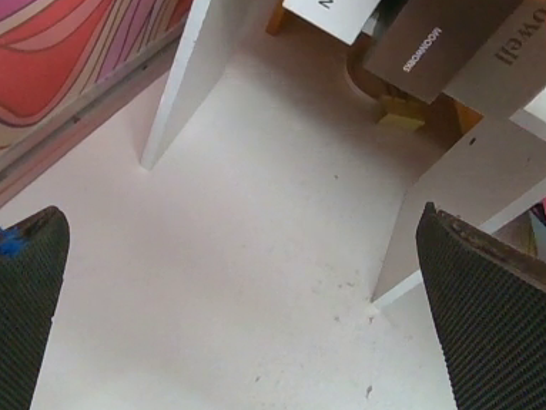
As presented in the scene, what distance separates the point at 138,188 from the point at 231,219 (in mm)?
87

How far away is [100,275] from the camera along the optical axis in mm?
440

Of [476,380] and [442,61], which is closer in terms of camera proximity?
[476,380]

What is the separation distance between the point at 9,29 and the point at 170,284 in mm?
233

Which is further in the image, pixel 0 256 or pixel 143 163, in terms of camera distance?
pixel 143 163

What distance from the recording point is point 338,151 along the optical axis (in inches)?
23.73

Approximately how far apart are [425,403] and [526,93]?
0.30m

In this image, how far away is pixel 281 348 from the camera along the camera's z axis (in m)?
0.47

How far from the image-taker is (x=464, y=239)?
0.401ft

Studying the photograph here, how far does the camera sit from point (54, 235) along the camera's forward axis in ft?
0.45

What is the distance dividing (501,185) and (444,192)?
0.09 metres

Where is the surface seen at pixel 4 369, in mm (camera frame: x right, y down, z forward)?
(-53, 32, 111)

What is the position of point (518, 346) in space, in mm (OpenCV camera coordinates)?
(42, 24, 99)

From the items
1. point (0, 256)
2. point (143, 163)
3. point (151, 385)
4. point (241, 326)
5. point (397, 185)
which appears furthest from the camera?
point (397, 185)

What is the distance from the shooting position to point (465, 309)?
0.12m

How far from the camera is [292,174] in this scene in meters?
0.56

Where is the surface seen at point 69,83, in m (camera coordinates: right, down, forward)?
(-0.198, -0.118, 0.528)

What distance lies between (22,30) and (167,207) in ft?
0.61

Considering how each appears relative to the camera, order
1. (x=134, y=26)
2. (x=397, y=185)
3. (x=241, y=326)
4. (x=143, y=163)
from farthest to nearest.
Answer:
(x=397, y=185) → (x=134, y=26) → (x=143, y=163) → (x=241, y=326)

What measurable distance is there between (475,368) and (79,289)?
36.4 centimetres

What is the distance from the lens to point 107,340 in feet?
1.37

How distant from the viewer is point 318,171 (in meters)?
0.58

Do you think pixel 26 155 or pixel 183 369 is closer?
pixel 183 369
